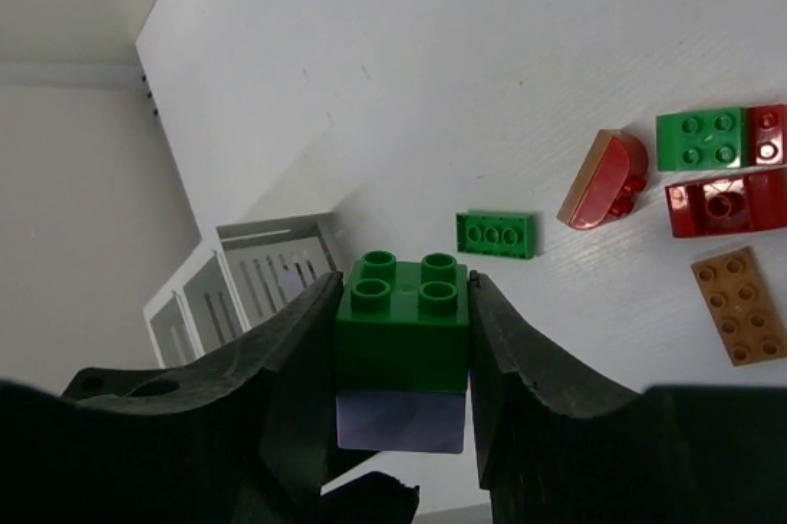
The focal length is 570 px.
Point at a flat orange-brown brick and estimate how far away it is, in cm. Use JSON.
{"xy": [741, 305], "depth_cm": 31.8}
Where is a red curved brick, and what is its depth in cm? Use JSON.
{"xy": [605, 180], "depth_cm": 33.8}
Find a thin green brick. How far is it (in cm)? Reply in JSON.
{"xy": [497, 234], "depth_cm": 41.8}
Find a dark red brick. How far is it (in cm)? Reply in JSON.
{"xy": [728, 206], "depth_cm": 31.0}
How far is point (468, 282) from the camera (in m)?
0.144
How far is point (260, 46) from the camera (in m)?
0.605
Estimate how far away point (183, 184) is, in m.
0.822
